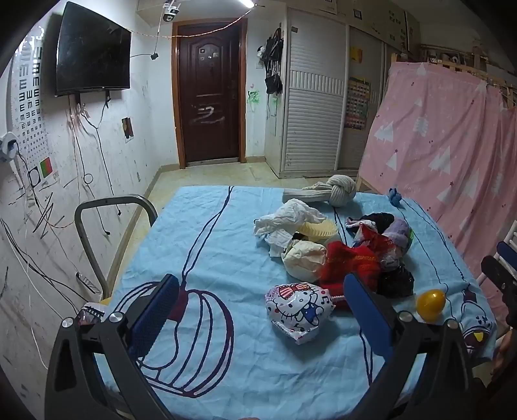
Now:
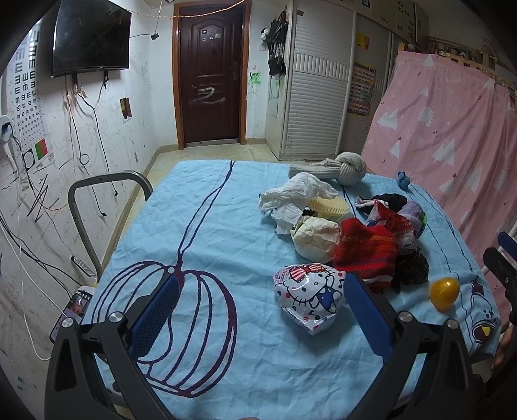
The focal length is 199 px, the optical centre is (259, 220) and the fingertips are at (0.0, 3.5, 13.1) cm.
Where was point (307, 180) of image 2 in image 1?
[296, 206]
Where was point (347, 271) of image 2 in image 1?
[331, 288]
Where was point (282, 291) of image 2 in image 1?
[272, 307]
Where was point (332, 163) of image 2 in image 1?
[324, 186]
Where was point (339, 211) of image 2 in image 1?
[327, 233]
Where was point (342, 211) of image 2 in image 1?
[330, 234]
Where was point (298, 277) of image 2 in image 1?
[286, 294]
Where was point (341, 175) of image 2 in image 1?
[332, 197]
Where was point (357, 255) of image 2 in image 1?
[341, 274]
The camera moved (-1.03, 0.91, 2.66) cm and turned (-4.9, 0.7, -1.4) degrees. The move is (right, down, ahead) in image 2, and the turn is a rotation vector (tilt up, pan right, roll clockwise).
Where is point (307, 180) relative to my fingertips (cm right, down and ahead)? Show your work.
In image 1: (296, 206)
Lens distortion: small
With the camera's turn undone = (296, 206) rotated by (4.9, -0.7, 1.4) degrees = (294, 190)
Disparity in x = 294 - 307 = -13 px
Pixels from centre = 294 - 259 = 35 px
Depth = (focal length * move right - pixels from centre * move ahead) / disparity = (199 * (-1.03) - 35 * 2.66) / (-13) = (-204.97 - 93.1) / (-13) = -298.07 / (-13) = 22.9 cm
Right of the camera: about 5.7 cm
Down from the camera: about -4.8 cm
From the fingertips = (right, down, depth) - fingertips = (5.7, -4.8, 22.9) - (0.0, 3.5, 13.1) = (5.7, -8.3, 9.8) cm
Between the fingers? no
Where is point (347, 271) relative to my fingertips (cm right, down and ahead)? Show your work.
In image 1: (331, 288)
Lens distortion: too large to triangulate
Depth by eye: about 16.7 cm
Right of the camera: about 8.2 cm
Down from the camera: about 4.7 cm
From the fingertips = (right, down, depth) - fingertips = (8.2, 4.7, 16.7) - (0.0, 3.5, 13.1) = (8.2, 1.2, 3.6) cm
Between the fingers? no
